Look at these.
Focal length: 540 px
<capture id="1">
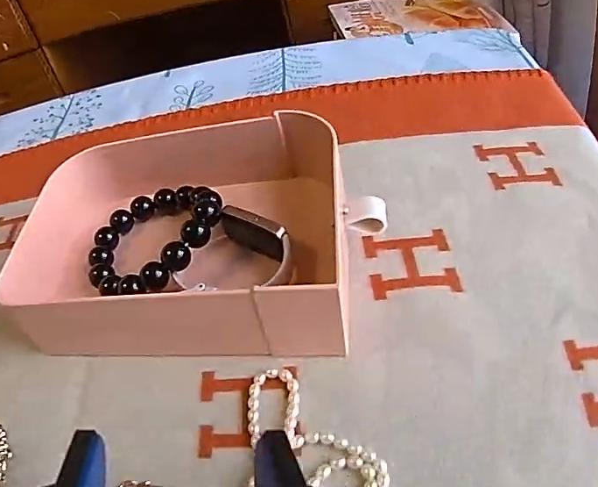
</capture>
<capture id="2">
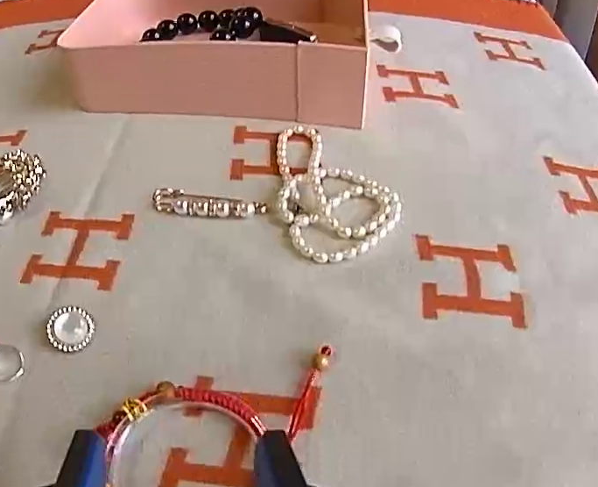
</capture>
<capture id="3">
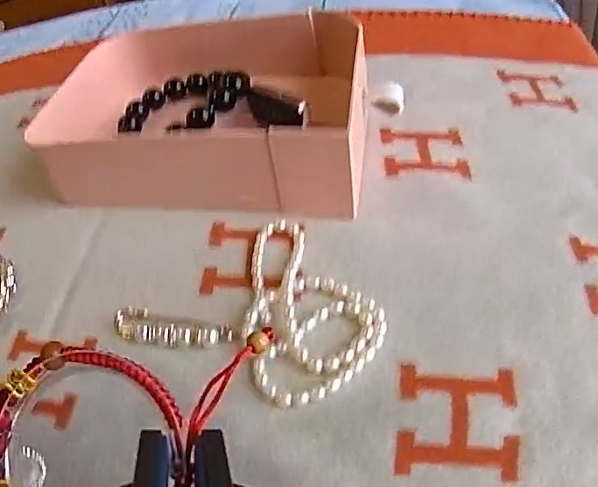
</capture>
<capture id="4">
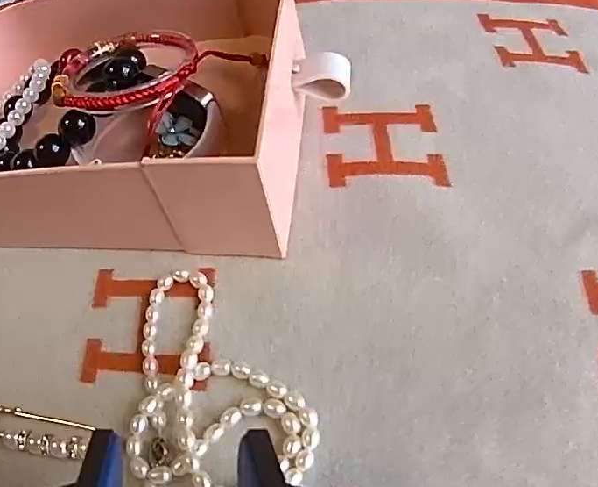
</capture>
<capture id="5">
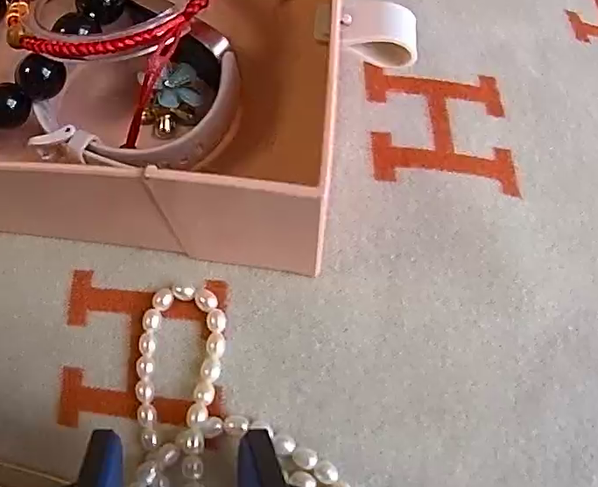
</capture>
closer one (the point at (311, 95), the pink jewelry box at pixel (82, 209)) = The pink jewelry box at pixel (82, 209).
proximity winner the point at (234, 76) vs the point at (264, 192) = The point at (264, 192).
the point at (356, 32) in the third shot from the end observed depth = 287 millimeters.
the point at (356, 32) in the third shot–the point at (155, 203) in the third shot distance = 148 millimeters.
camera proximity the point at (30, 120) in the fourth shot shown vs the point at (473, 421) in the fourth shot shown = The point at (473, 421) in the fourth shot shown.
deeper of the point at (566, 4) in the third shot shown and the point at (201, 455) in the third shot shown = The point at (566, 4) in the third shot shown.
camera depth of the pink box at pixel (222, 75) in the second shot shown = 275 millimeters.
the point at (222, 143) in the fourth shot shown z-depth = 205 millimeters.
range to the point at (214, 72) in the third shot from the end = 328 millimeters.
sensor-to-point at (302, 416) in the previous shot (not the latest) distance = 151 millimeters.
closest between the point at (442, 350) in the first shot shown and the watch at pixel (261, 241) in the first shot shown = The point at (442, 350) in the first shot shown.
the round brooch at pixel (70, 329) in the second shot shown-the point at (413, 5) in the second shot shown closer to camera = The round brooch at pixel (70, 329) in the second shot shown.
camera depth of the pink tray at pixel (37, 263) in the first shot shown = 283 millimeters.
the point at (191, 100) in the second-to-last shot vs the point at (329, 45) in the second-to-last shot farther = The point at (329, 45) in the second-to-last shot.
